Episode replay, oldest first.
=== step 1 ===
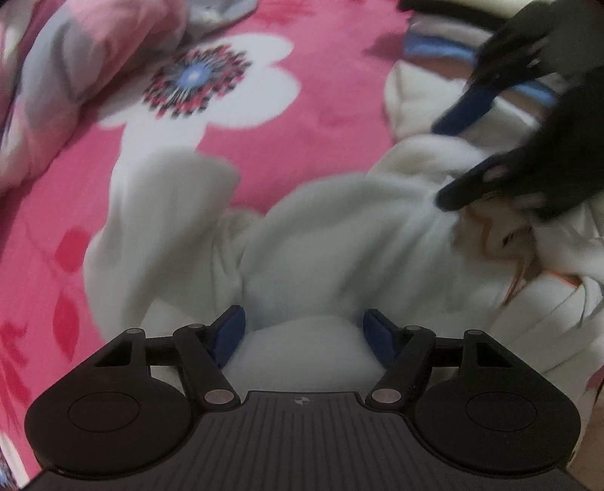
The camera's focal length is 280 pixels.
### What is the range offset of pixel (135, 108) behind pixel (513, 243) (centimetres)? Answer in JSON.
{"estimate_cm": 10}

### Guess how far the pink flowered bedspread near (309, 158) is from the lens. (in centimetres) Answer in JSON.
{"estimate_cm": 20}

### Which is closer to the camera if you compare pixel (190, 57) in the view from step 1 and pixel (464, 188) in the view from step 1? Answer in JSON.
{"estimate": "pixel (464, 188) in the view from step 1"}

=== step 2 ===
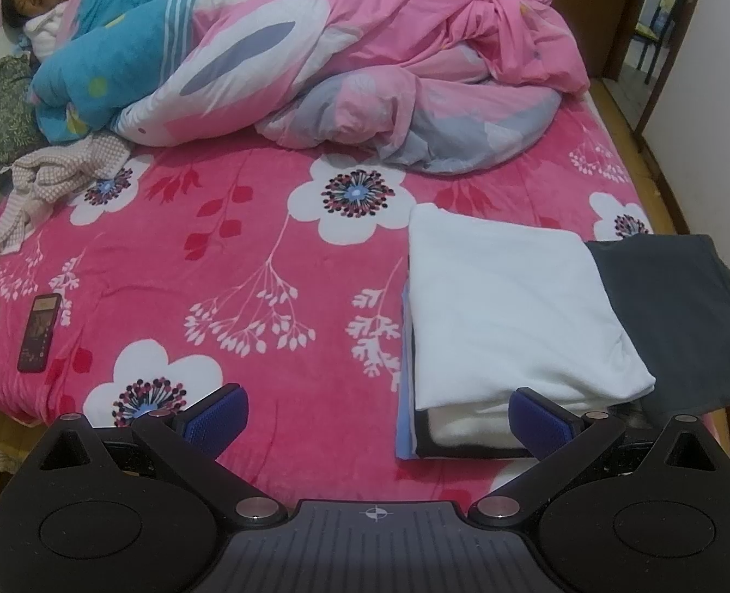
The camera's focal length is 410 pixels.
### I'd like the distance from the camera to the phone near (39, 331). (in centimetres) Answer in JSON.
{"estimate_cm": 58}

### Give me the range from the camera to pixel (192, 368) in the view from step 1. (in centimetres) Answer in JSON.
{"estimate_cm": 7}

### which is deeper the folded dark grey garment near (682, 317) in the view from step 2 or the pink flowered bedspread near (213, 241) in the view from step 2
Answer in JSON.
{"estimate": "pink flowered bedspread"}

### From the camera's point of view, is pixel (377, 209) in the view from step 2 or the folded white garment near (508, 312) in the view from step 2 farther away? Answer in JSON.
{"estimate": "pixel (377, 209) in the view from step 2"}

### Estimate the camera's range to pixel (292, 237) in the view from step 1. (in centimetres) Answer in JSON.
{"estimate_cm": 15}

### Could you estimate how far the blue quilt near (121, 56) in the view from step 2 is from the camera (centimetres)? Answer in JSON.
{"estimate_cm": 68}

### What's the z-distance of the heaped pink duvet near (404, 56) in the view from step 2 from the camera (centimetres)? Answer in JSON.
{"estimate_cm": 77}

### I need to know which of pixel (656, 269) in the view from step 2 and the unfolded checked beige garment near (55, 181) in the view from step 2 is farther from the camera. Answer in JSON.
{"estimate": "unfolded checked beige garment near (55, 181) in the view from step 2"}

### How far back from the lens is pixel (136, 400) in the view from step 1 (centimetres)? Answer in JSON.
{"estimate_cm": 5}

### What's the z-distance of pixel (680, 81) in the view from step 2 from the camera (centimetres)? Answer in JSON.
{"estimate_cm": 126}

